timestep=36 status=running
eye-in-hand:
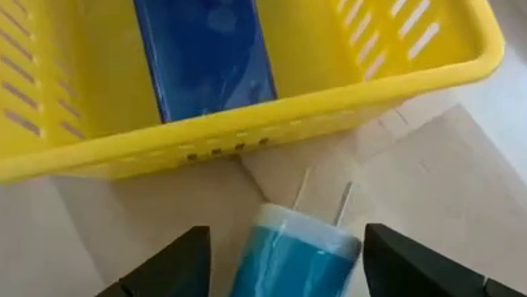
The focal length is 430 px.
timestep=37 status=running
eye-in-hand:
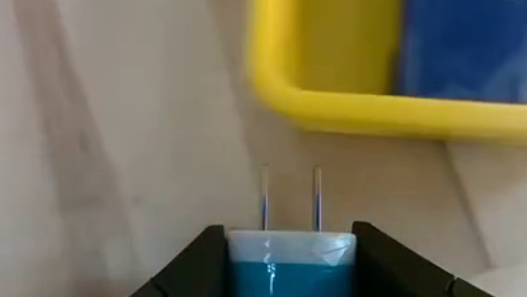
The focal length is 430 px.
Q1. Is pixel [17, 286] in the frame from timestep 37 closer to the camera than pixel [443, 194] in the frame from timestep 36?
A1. Yes.

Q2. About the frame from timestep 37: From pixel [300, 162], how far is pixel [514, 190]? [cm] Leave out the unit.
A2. 5.9

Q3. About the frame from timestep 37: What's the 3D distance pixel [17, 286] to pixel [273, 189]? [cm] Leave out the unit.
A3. 7.2

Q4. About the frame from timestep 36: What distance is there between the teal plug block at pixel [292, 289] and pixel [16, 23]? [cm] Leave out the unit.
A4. 9.7

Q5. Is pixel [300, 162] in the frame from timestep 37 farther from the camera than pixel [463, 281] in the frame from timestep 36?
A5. Yes.

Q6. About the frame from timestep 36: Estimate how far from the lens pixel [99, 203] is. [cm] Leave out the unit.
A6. 13.6

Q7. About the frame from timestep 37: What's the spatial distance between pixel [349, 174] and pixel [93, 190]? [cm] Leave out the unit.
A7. 6.9

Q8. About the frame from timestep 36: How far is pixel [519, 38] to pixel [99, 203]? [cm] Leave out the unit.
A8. 15.7

